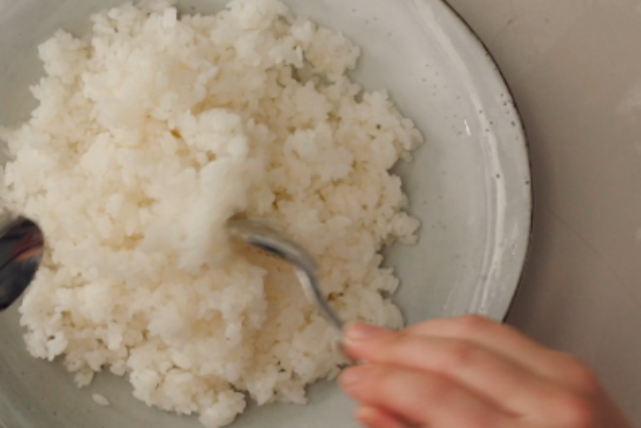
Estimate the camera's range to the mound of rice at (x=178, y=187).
46.1 centimeters

